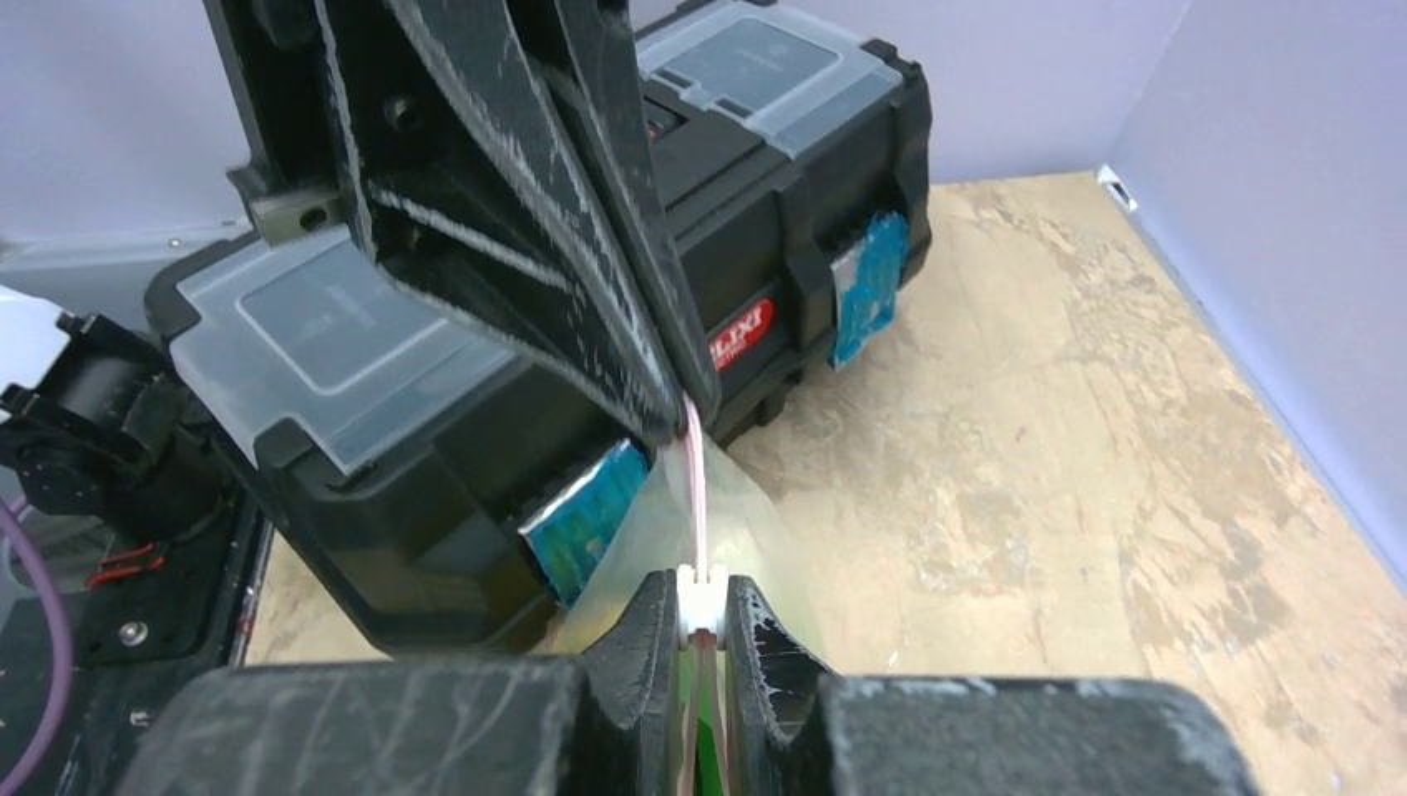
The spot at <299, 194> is 0.33 m above the table.
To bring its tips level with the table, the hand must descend 0.29 m.
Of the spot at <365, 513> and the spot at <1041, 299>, the spot at <365, 513> is higher.
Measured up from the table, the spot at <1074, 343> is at 0.00 m.
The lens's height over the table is 0.43 m.
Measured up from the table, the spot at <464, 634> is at 0.12 m.
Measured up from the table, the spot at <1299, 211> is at 0.09 m.
